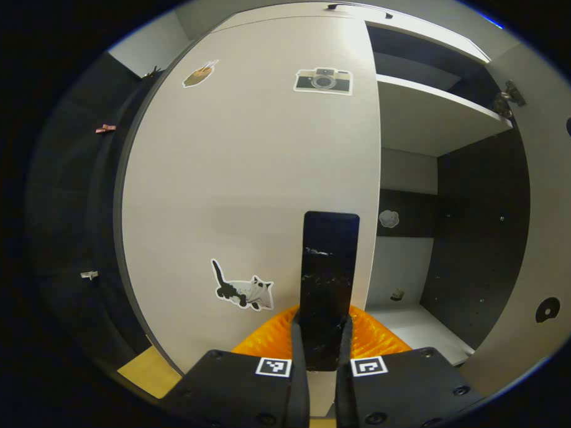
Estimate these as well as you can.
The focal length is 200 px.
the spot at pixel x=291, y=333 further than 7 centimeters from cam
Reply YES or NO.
YES
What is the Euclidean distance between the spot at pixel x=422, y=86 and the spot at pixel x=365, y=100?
13.1 centimeters
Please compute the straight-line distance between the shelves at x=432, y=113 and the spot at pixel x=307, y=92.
21.5 centimeters
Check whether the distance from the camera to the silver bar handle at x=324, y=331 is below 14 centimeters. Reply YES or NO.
Not in frame
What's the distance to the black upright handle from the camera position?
10.7 centimeters
